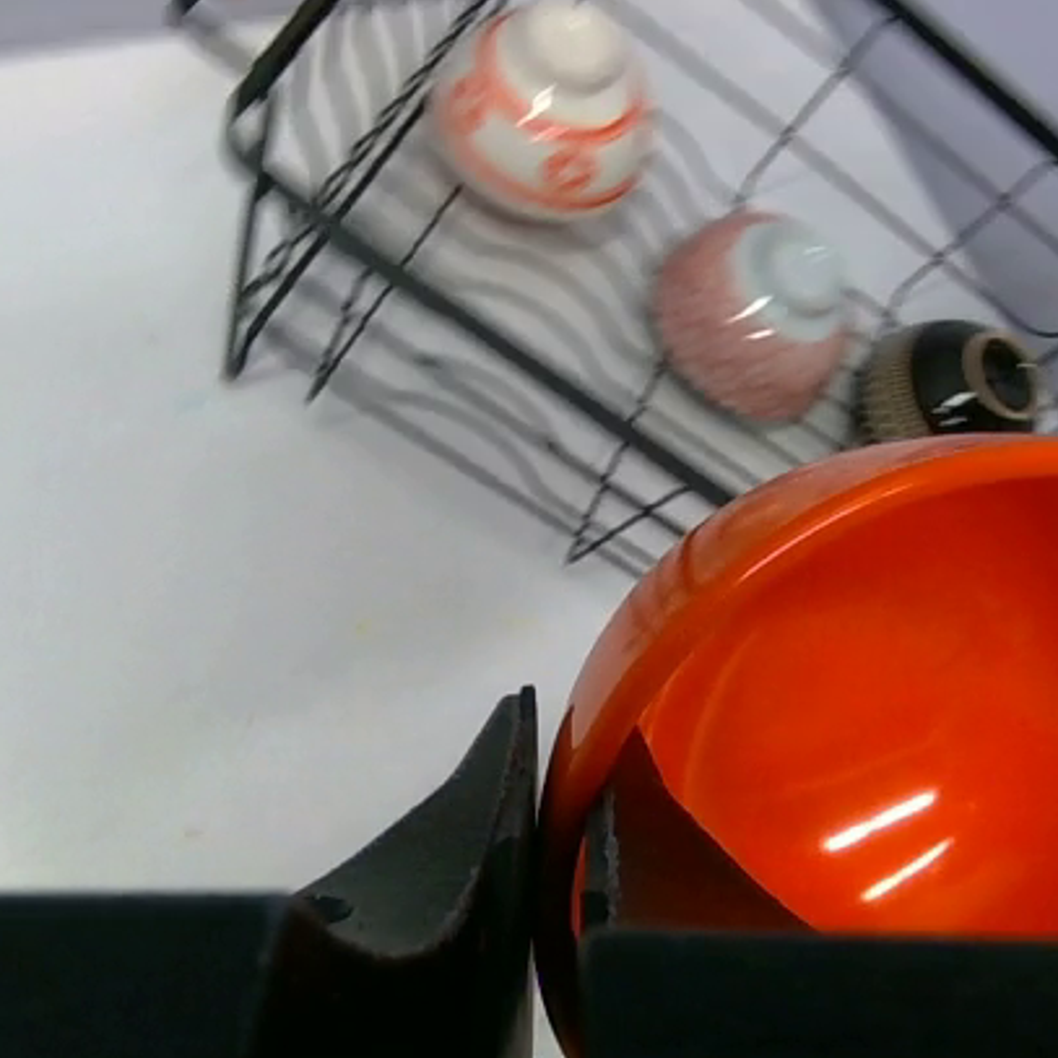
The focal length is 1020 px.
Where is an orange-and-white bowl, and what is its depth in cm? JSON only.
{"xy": [536, 102], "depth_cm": 47.1}
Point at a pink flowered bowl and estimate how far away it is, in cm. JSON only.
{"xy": [752, 292], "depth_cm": 50.6}
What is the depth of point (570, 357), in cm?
52.4
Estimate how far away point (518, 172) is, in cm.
48.6
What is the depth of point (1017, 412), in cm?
54.8
